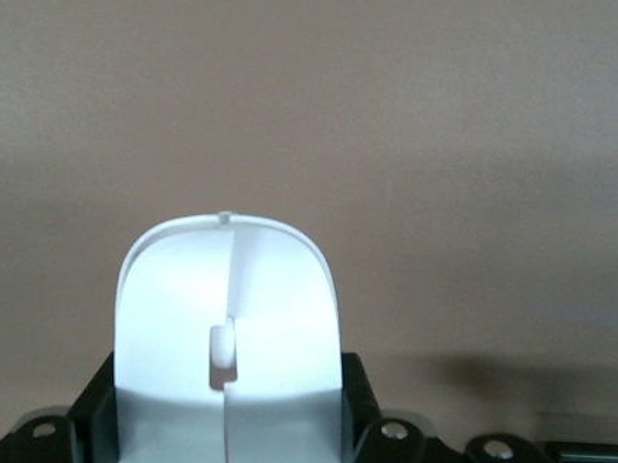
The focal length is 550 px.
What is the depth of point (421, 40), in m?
0.329
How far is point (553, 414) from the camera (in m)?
0.355
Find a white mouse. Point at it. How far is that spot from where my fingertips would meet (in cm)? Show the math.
Where the fingertips would meet: at (233, 397), depth ~ 16.4 cm
White mouse: at (230, 368), depth ~ 13.0 cm
Ahead = object depth - fingertip depth = 13.0 - 16.4 = -3.4 cm
Right of the fingertips ~ 0.1 cm
Down from the fingertips ~ -2.0 cm
Distance = sqrt(ahead**2 + right**2 + down**2) = sqrt((-3.4)**2 + 0.1**2 + (-2.0)**2) = 3.9 cm
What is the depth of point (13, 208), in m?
0.330
